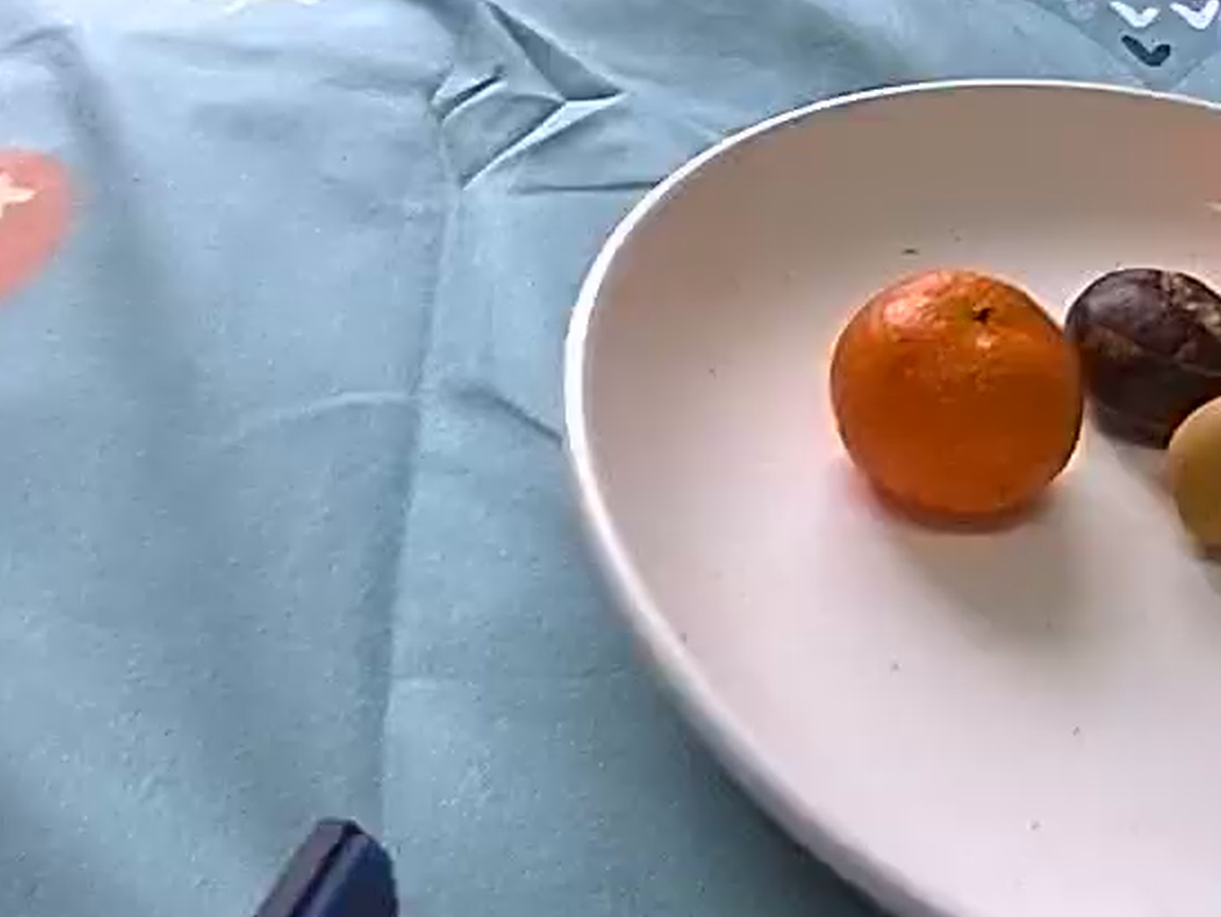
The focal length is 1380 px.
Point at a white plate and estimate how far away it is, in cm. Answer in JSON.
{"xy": [1040, 734], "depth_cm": 20.9}
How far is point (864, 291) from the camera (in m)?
0.286
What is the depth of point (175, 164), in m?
0.286
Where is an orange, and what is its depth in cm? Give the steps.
Pixel: (953, 381)
Opposite edges: (830, 394), (1083, 394)
Span in the image = 1083 - 830 = 253 px
Real span ~ 4.3 cm
Distance = focal length * real span / span in the image = 1380 * 4.3 / 253 = 23.5 cm
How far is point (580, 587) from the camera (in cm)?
22.4
